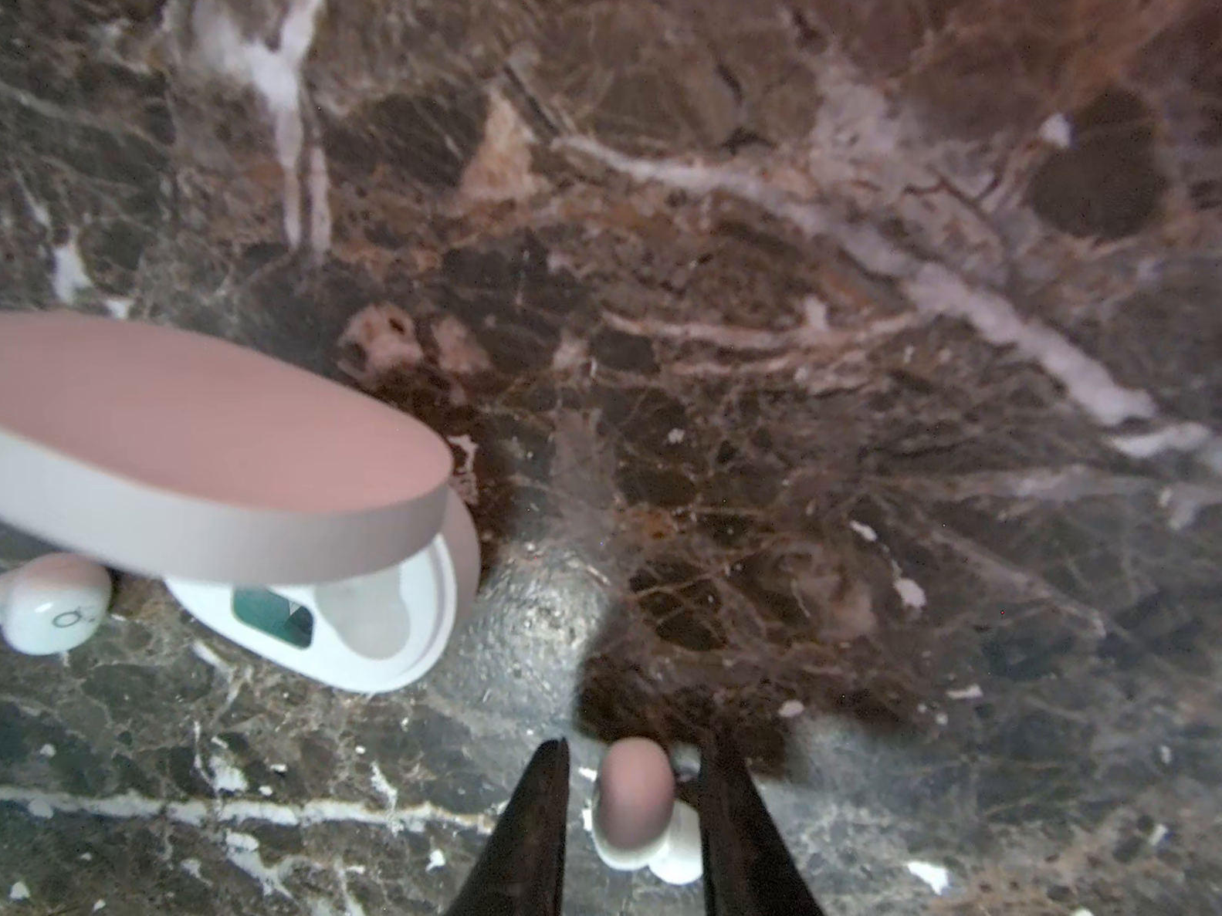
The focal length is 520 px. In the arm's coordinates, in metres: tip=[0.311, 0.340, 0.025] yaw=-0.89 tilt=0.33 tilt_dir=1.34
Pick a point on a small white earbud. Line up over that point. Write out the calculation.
Small white earbud: pixel (45, 602)
Where the gripper would land: (624, 767)
Error right in the picture ~ -0.118 m
Error up in the picture ~ 0.024 m
Picture right, in the arm's axes = (cos(yaw), sin(yaw)) = (cos(-0.89), sin(-0.89)) = (0.629, -0.777)
Picture up, in the arm's axes = (-sin(yaw), cos(yaw)) = (0.777, 0.629)
Move = error right * picture right + error up * picture up = -0.118 * (0.629, -0.777) + 0.024 * (0.777, 0.629) = (-0.056, 0.107) m
New position = tip + move = (0.311, 0.340) + (-0.056, 0.107) = (0.255, 0.447) m
Distance to move = sqrt((-0.056)**2 + 0.107**2) = 0.121 m
Lined up before the move (within 0.02 m)? 0.121 >= 0.02, so no
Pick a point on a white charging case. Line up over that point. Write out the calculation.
White charging case: pixel (149, 444)
Where the gripper would land: (624, 767)
Error right in the picture ~ -0.036 m
Error up in the picture ~ 0.062 m
Picture right, in the arm's axes = (cos(yaw), sin(yaw)) = (cos(-0.89), sin(-0.89)) = (0.629, -0.777)
Picture up, in the arm's axes = (-sin(yaw), cos(yaw)) = (0.777, 0.629)
Move = error right * picture right + error up * picture up = -0.036 * (0.629, -0.777) + 0.062 * (0.777, 0.629) = (0.026, 0.067) m
New position = tip + move = (0.311, 0.340) + (0.026, 0.067) = (0.337, 0.407) m
Distance to move = sqrt(0.026**2 + 0.067**2) = 0.072 m
Lined up before the move (within 0.02 m)? 0.072 >= 0.02, so no
